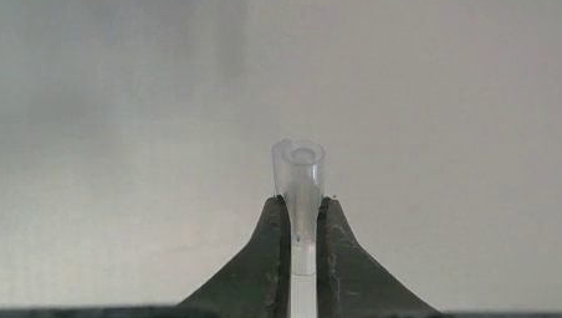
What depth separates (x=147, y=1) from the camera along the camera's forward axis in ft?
0.531

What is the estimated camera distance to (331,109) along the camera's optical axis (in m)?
0.209

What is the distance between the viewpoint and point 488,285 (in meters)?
0.303

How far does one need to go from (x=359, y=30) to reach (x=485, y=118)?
0.095 m

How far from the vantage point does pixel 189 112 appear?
0.179m

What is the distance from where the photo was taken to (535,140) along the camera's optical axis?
28.8cm

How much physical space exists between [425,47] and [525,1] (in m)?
0.068

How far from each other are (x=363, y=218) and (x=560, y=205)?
0.530ft

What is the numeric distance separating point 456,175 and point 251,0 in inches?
5.54

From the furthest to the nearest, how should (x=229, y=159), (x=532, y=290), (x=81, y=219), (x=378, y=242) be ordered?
(x=532, y=290) > (x=378, y=242) > (x=229, y=159) > (x=81, y=219)

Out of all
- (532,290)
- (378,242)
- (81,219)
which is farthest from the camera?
(532,290)

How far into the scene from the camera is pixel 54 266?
0.171m

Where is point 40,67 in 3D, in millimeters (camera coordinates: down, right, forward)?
(-26, -67, 152)

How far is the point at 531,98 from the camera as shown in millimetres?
275

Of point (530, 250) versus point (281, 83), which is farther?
point (530, 250)

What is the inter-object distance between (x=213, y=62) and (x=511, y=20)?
0.508ft

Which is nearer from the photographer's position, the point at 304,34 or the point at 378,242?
the point at 304,34

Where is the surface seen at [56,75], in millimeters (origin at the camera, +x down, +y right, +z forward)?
(-24, -64, 155)

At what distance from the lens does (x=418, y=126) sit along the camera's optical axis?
0.775 feet

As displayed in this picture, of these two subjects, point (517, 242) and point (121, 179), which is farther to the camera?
point (517, 242)

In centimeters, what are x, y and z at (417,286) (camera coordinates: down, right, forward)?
(6.5, 7.0, 26.9)

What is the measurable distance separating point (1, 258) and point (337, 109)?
12.5 centimetres

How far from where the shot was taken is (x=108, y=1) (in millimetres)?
156
